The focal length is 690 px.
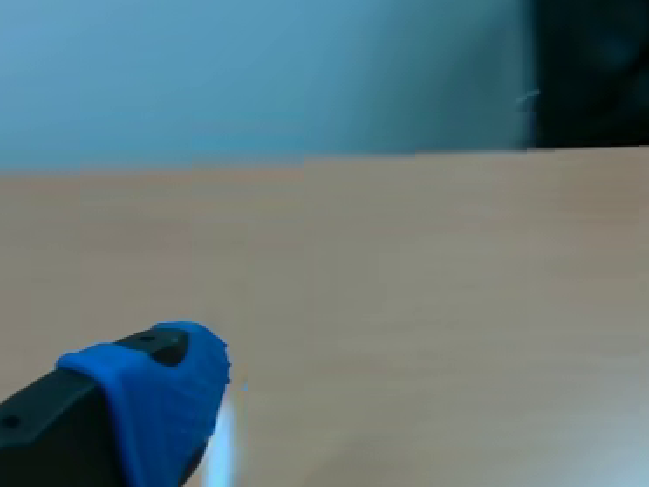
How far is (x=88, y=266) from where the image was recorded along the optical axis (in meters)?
0.53

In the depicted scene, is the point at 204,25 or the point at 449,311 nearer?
the point at 449,311

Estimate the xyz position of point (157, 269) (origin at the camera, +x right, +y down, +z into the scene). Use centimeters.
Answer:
(-12.0, 2.1, 52.4)

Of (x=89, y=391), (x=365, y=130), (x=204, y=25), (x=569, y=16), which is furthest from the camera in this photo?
(x=365, y=130)

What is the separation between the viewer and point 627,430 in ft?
1.22

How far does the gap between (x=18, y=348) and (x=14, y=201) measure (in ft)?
0.58

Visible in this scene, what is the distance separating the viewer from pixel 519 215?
539 mm

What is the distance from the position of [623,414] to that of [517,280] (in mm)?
130

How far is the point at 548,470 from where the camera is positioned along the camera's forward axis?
1.177ft

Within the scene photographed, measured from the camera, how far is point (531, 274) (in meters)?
0.48

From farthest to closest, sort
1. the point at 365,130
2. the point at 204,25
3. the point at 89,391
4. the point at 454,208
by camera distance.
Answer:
1. the point at 365,130
2. the point at 204,25
3. the point at 454,208
4. the point at 89,391

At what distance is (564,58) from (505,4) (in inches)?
6.78

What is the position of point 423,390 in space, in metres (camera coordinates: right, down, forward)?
(0.060, 0.090, 0.411)

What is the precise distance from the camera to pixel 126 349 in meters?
0.10

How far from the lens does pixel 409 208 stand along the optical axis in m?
0.56

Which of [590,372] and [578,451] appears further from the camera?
[590,372]

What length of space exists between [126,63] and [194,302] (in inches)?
17.63

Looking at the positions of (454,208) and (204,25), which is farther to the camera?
(204,25)

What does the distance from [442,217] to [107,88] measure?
48.5 centimetres

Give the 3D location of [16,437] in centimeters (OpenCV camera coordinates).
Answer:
(-3.3, 2.1, 7.7)

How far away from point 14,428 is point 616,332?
42.3cm

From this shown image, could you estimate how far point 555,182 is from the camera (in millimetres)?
570

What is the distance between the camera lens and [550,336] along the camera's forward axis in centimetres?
43.6
